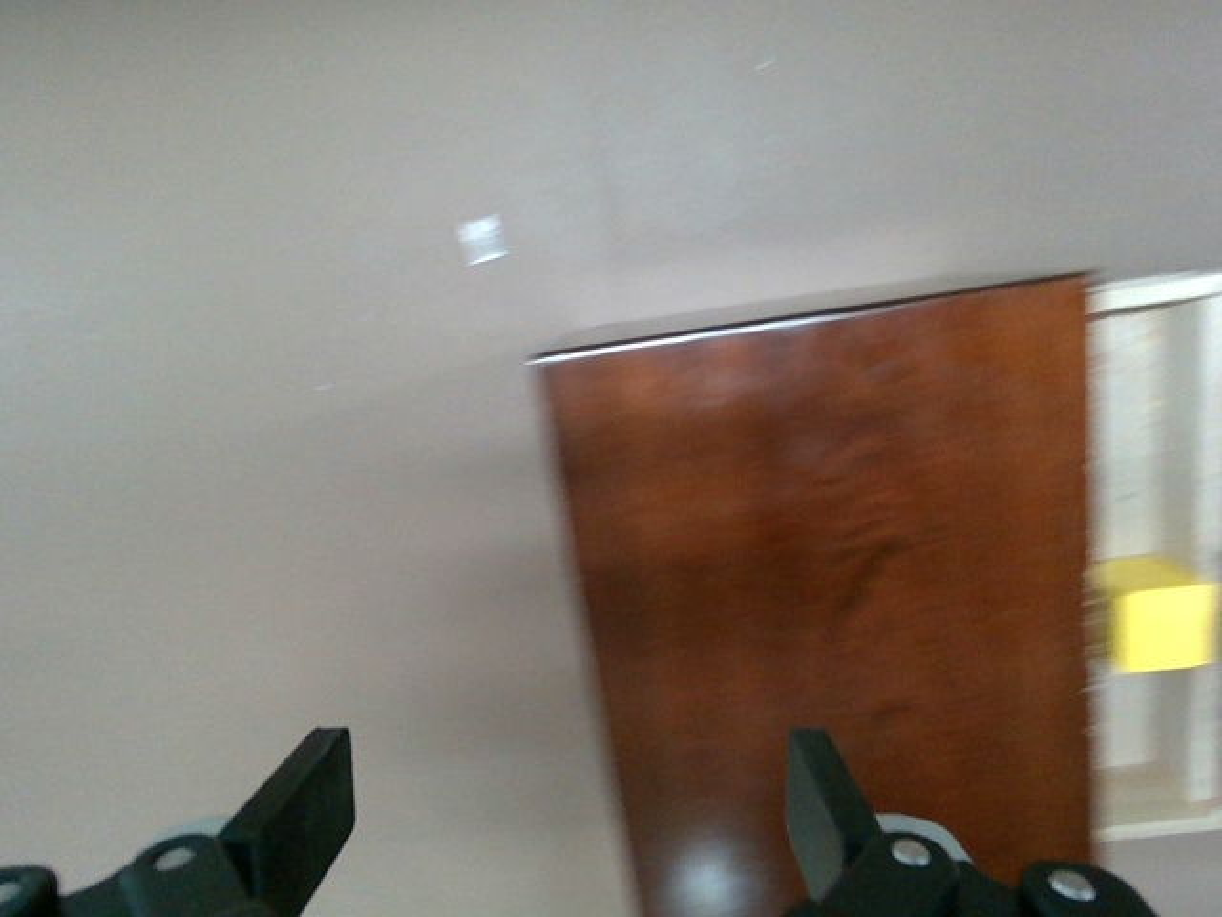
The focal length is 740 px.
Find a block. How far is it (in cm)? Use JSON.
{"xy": [1161, 623], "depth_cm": 52.9}
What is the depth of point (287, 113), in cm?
52.4
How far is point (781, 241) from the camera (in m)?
0.527
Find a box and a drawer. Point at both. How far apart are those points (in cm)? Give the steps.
Box: at (823, 572), depth ~ 36.1 cm
Drawer: at (1144, 383), depth ~ 53.5 cm
Offset in the image plane ~ 30.5 cm
Depth offset = 53.5 - 36.1 = 17.4 cm
Total distance = sqrt(offset in the image plane**2 + depth offset**2) = sqrt(30.5**2 + 17.4**2) = 35.1 cm
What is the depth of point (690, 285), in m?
0.538
